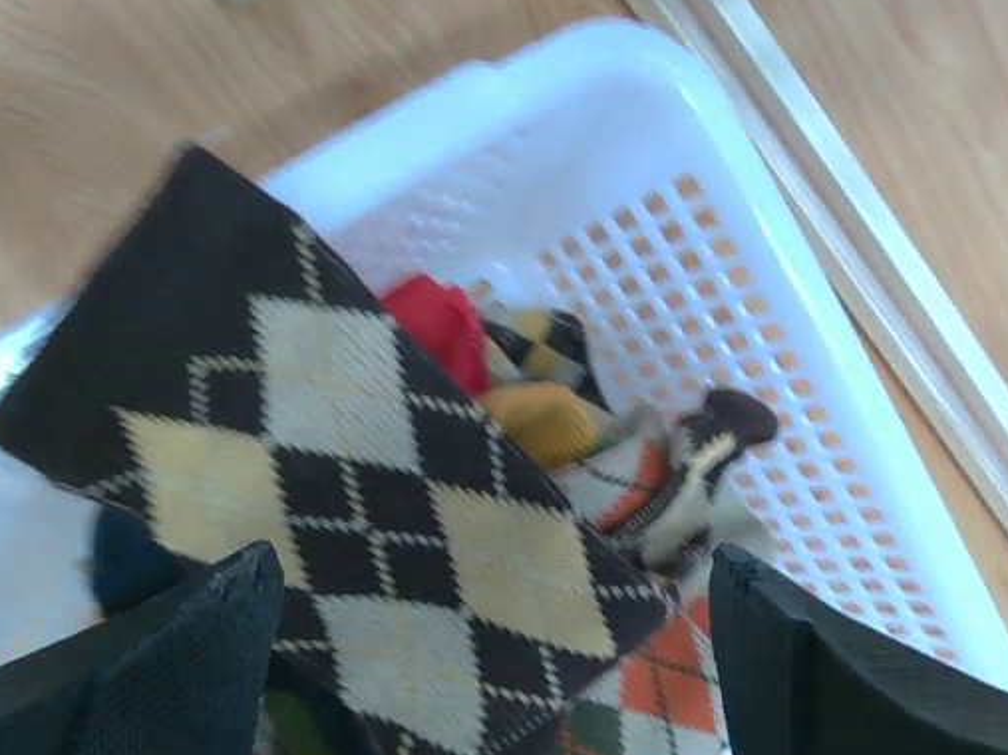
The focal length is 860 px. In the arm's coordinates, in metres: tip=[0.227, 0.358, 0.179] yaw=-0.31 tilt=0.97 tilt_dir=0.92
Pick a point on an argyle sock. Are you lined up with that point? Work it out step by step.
Argyle sock: at (354, 499)
Going straight down, the gripper lands at: (404, 544)
Error right in the image ≈ -0.012 m
Error up in the image ≈ 0.011 m
Image right, in the arm's axes = (cos(yaw), sin(yaw)) = (cos(-0.31), sin(-0.31)) = (0.952, -0.305)
Image up, in the arm's axes = (-sin(yaw), cos(yaw)) = (0.305, 0.952)
Move = error right × image right + error up × image up = -0.012 × (0.952, -0.305) + 0.011 × (0.305, 0.952) = (-0.008, 0.014) m
New position = tip + move = (0.227, 0.358) + (-0.008, 0.014) = (0.219, 0.372) m
Length of the move = √((-0.008)² + 0.014²) = 0.016 m
Lined up (within 0.02 m)? 0.016 < 0.02, so yes
